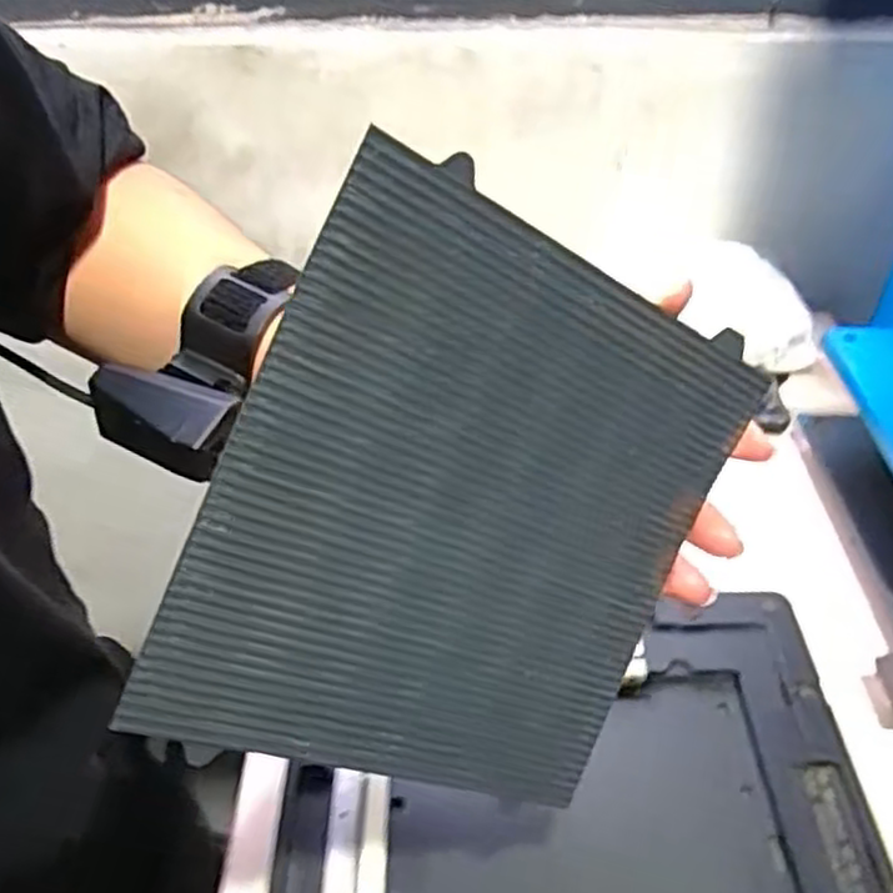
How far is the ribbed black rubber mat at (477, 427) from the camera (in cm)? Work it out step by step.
Opposite edges: (440, 164), (165, 740)
Actual size ≈ 21.8 cm
Size in the image = √((440 - 165)² + (740 - 164)²) = 638 px
Focal length ≈ 860 px
Distance from the camera = focal length × actual size / size in the image = 860 × 21.8 / 638 = 29.4 cm
